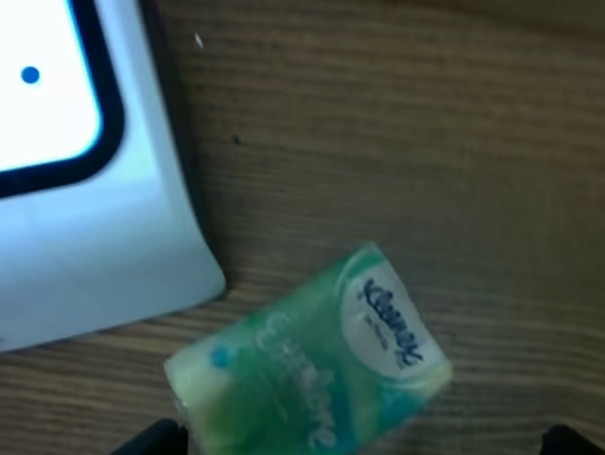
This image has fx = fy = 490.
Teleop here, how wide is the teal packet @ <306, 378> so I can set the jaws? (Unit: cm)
5.0
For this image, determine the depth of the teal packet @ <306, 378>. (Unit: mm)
143
